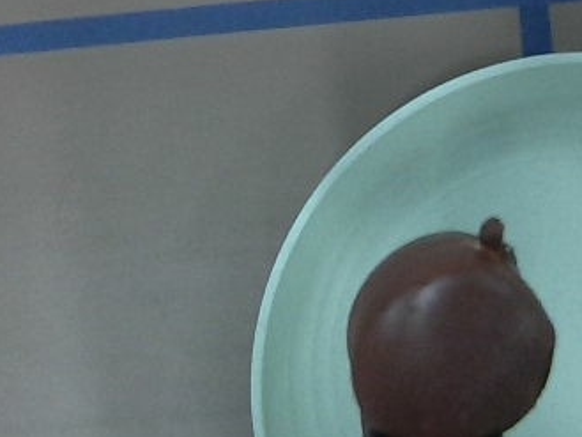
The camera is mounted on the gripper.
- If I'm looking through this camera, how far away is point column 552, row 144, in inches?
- 10.0 in
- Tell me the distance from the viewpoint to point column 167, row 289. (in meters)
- 0.276 m
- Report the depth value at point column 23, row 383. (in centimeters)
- 28.3 cm
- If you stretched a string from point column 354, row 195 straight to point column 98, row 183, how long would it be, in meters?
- 0.086 m
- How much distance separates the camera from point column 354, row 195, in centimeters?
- 24.9 cm
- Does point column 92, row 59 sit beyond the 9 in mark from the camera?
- yes
